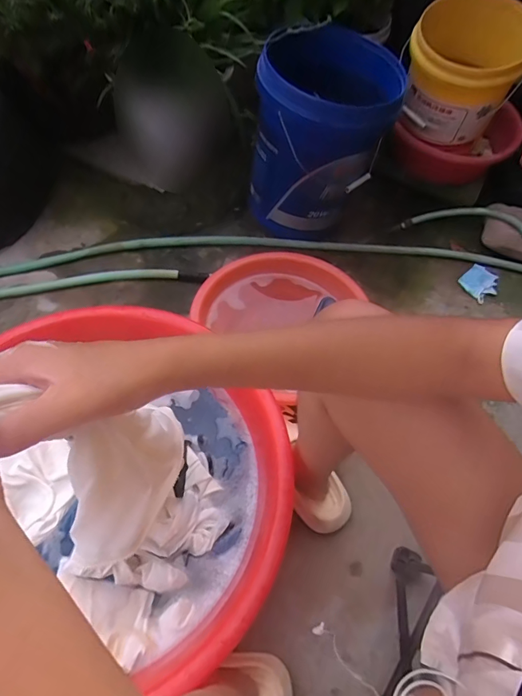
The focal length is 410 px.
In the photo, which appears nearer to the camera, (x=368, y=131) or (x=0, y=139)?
(x=368, y=131)

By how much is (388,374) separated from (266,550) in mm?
341

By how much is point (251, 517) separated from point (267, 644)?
18.2cm

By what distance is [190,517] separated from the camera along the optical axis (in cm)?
59.9

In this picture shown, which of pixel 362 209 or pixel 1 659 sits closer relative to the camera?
pixel 1 659

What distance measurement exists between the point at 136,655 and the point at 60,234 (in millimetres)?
921

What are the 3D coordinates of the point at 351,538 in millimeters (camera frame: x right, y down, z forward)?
(155, 325, 697)

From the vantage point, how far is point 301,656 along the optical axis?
23.86 inches

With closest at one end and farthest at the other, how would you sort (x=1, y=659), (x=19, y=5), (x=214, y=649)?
(x=1, y=659) < (x=214, y=649) < (x=19, y=5)

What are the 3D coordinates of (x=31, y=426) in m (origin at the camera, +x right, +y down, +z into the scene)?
(-0.112, 0.038, 0.199)

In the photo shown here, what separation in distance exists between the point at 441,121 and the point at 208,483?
93.6 centimetres

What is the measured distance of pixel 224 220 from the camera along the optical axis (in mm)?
1112

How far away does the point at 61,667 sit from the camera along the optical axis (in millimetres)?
161

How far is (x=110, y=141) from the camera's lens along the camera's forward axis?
118.1cm

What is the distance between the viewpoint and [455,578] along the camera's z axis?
0.411m

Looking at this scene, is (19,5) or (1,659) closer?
(1,659)

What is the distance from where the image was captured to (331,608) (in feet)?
2.081

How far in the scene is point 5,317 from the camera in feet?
3.013

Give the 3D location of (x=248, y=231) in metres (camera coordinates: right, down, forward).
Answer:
(-0.033, -0.313, 1.096)

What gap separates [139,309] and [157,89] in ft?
2.077

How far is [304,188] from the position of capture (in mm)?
923

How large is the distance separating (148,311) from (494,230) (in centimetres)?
89.5

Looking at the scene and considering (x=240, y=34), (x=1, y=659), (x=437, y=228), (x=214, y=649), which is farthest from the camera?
(x=437, y=228)
